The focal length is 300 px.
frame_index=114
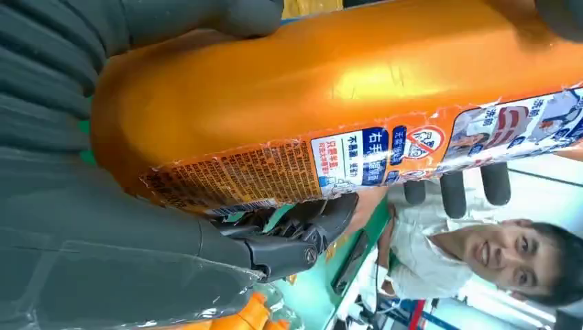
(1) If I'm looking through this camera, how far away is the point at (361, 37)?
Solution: 106 mm.
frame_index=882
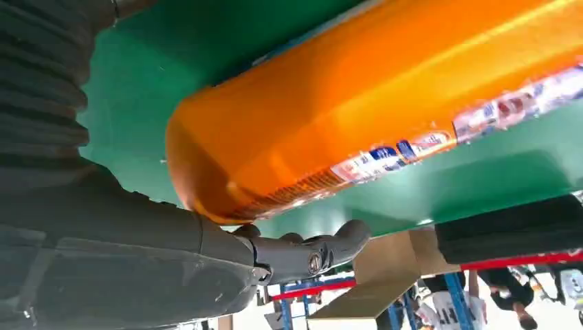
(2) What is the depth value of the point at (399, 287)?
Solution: 828 mm.
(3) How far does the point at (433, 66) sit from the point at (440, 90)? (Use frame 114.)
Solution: 9 mm.
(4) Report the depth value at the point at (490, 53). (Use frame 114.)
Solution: 101 mm.
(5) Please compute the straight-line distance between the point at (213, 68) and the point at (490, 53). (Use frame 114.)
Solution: 98 mm.
